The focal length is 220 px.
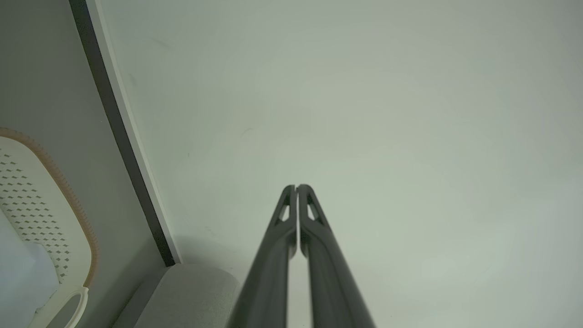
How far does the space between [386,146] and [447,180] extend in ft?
0.756

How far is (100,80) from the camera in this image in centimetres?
53.5

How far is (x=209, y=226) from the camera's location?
2.510ft

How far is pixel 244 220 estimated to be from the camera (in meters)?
0.747

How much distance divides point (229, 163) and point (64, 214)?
36.6cm

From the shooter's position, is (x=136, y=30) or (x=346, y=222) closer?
(x=136, y=30)

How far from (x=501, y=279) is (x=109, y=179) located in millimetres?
1399

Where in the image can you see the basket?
(41, 205)

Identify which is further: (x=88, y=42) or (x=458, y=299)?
(x=458, y=299)

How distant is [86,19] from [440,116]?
0.875 meters

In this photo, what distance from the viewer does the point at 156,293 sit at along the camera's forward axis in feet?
2.018

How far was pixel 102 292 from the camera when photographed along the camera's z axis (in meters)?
0.567

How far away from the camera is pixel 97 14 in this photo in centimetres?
46.3

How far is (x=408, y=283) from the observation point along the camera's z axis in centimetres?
87.5

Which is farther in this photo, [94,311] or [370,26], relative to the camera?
[94,311]

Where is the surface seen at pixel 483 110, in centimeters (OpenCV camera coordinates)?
(49.6, -16.3, 55.5)

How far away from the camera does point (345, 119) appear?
579mm

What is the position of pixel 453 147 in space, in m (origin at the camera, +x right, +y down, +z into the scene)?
(0.449, -0.073, 0.606)
